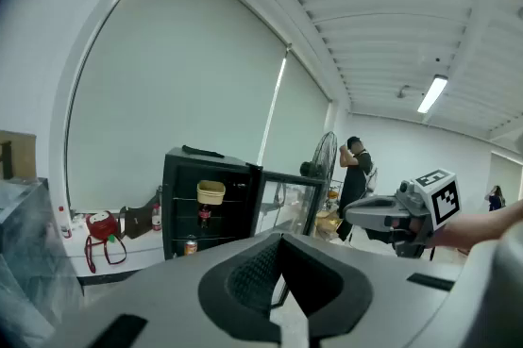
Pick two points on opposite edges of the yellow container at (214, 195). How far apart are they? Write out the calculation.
Actual size ≈ 10.6 cm
Edge pixels: (197, 191), (224, 194)
Size in pixels = sqrt((224 - 197)^2 + (194 - 191)^2) = 27 px
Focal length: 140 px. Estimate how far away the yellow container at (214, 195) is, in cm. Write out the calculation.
Distance from the camera = focal length * actual size / size in pixels = 140 * 10.6 / 27 = 55.0 cm
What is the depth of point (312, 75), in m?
2.340
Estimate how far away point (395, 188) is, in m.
2.972
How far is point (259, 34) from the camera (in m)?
1.342
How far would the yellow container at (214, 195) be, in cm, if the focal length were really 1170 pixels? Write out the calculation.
Distance from the camera = focal length * actual size / size in pixels = 1170 * 10.6 / 27 = 459.3 cm
